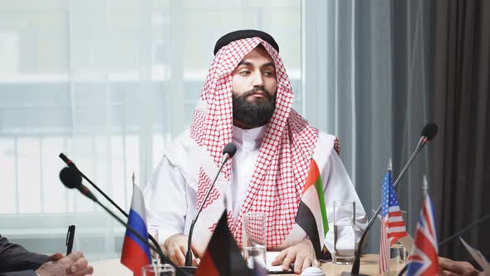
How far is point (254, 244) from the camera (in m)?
5.18
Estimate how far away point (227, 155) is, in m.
5.31
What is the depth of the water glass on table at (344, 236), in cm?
531.6
